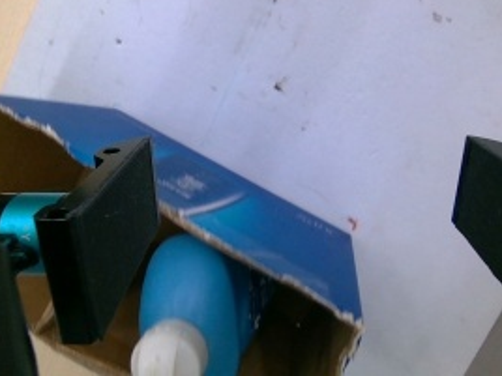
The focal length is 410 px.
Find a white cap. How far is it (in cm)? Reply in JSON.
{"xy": [171, 350], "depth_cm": 17.3}
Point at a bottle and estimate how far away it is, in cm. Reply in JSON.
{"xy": [206, 296], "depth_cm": 19.6}
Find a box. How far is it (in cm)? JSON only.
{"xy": [15, 144], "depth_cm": 28.3}
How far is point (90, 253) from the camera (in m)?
0.072
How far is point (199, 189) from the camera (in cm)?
26.4
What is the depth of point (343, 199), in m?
0.356
